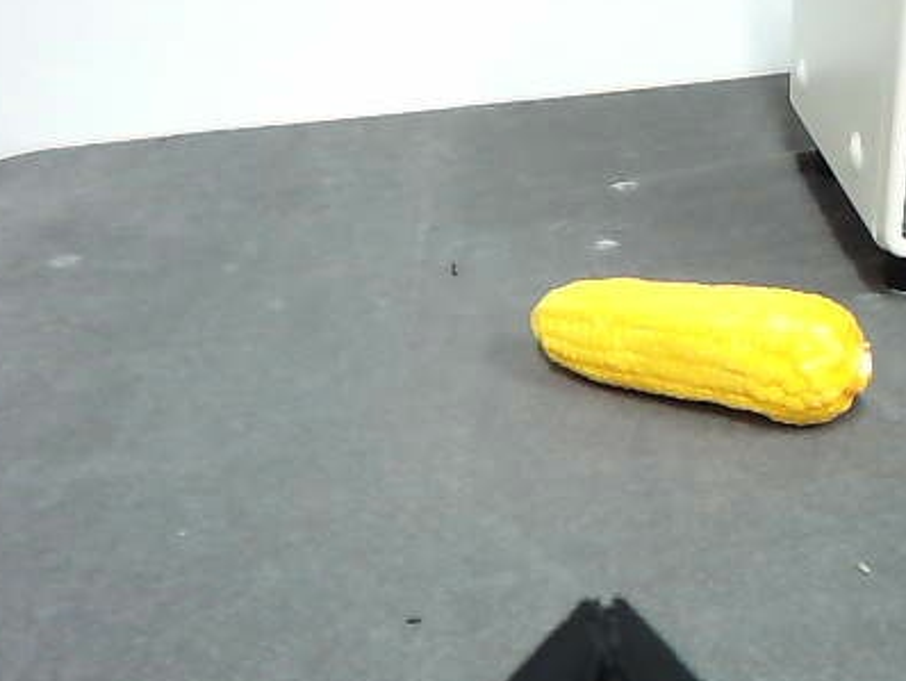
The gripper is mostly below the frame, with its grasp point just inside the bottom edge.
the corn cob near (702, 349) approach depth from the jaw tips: 23.9 cm
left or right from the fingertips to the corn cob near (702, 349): Right
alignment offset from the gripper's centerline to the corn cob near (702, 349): Right: 3.4 cm, down: 2.9 cm
